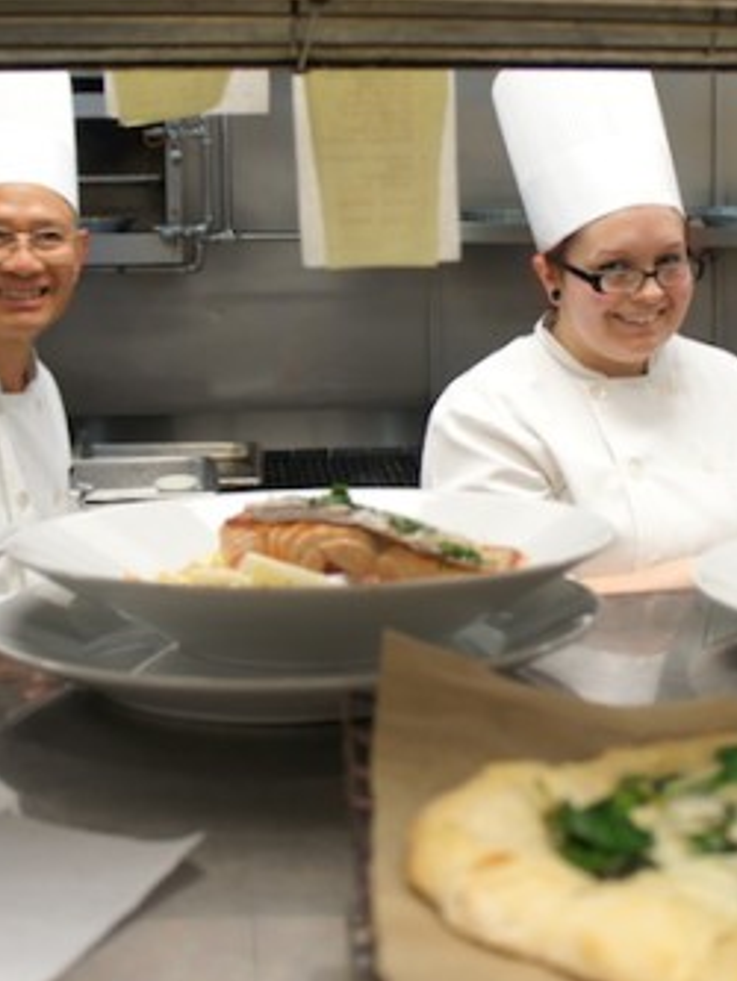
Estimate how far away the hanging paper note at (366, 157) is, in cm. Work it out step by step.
Edge pixels: (376, 69), (376, 268)
Actual size ~ 24.4 cm
Size in pixels = 268 - 69 = 199 px
Focal length ~ 1410 px
Distance from the camera = focal length * actual size / size in pixels = 1410 * 24.4 / 199 = 172.9 cm
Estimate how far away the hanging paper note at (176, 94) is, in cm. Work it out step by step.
Edge pixels: (104, 100), (270, 90)
Actual size ~ 16.0 cm
Size in pixels = sqrt((270 - 104)**2 + (100 - 90)**2) = 166 px
Distance from the camera = focal length * actual size / size in pixels = 1410 * 16.0 / 166 = 135.9 cm
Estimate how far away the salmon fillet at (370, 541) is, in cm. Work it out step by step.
Edge pixels: (225, 520), (519, 560)
Actual size ~ 26.2 cm
Size in pixels = sqrt((519 - 225)**2 + (560 - 520)**2) = 297 px
Distance from the camera = focal length * actual size / size in pixels = 1410 * 26.2 / 297 = 124.4 cm
